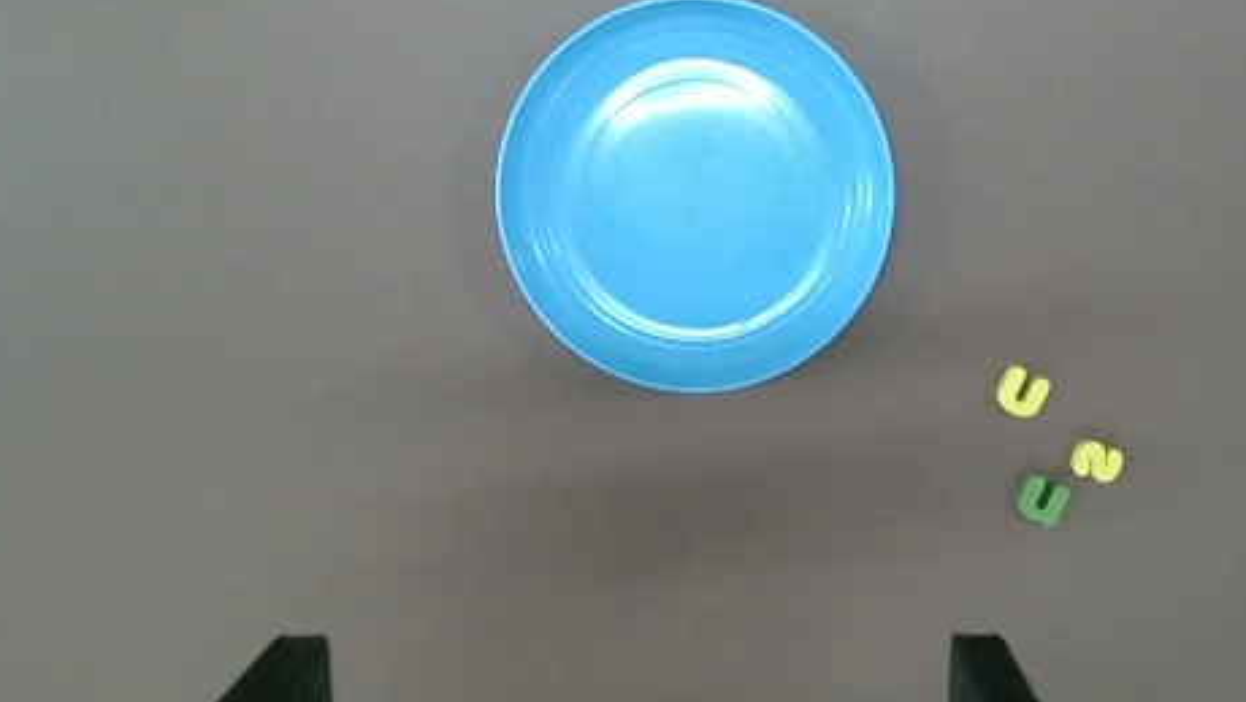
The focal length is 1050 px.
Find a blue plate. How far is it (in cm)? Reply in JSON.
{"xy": [692, 166], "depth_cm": 53.9}
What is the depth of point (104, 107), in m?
0.542
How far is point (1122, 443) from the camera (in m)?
0.561
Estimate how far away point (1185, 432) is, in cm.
56.0
